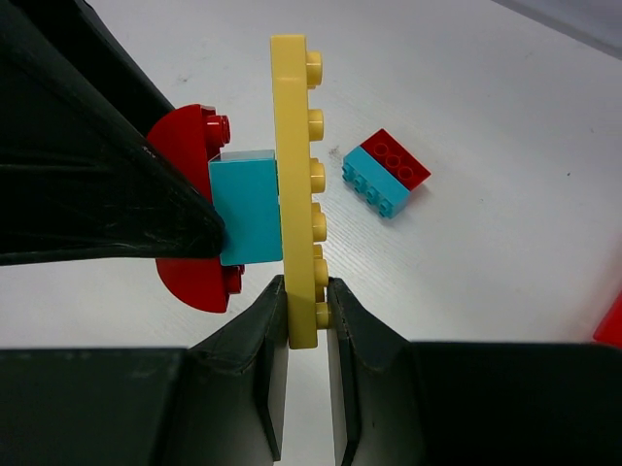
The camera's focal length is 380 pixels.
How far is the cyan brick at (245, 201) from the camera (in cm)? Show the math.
Real size ~ 3.4 cm
Edge pixels: (241, 152), (250, 262)
Apparent size = sqrt((250 - 241)**2 + (262 - 152)**2) = 110 px
Distance from the camera = focal length * real size / apparent size = 380 * 3.4 / 110 = 11.7 cm
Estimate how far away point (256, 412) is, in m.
0.063
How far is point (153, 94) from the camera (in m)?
0.127
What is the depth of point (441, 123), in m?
0.372
